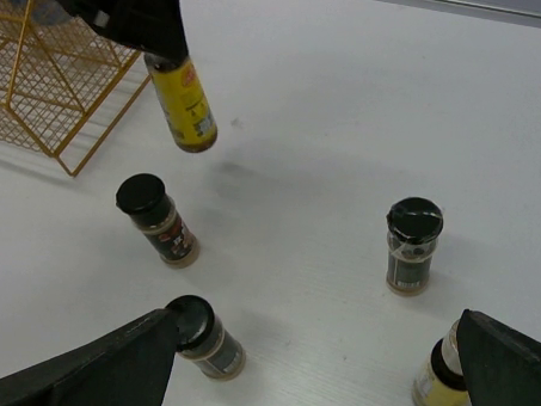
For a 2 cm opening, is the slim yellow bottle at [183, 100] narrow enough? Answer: Nope
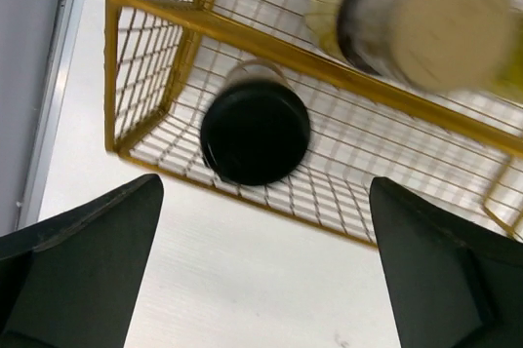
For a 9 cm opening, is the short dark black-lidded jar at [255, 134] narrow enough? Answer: Yep
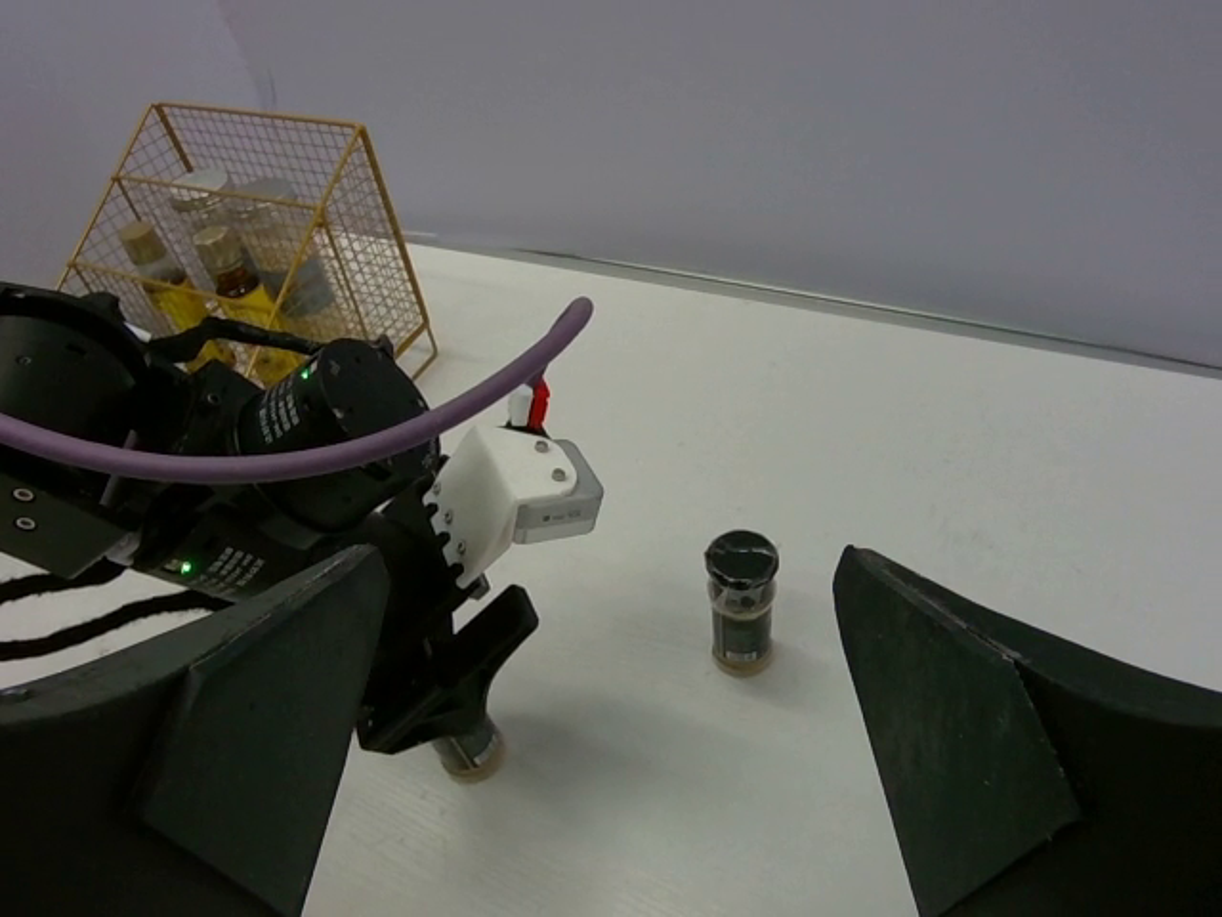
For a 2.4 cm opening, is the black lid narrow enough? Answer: Nope
